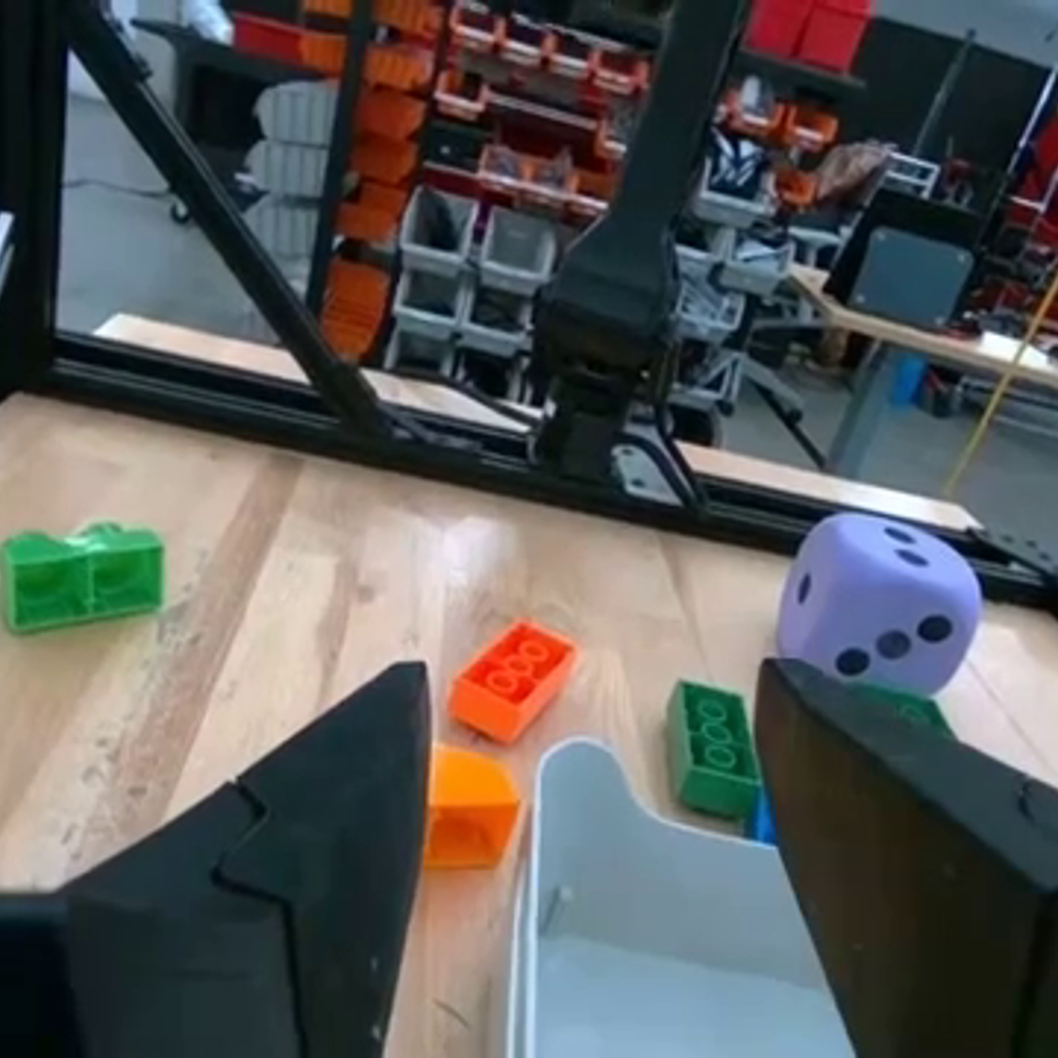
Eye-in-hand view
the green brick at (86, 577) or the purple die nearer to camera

The green brick.

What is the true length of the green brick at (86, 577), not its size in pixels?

Approximately 6.4 cm.

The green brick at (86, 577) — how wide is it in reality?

Approximately 3.7 cm.

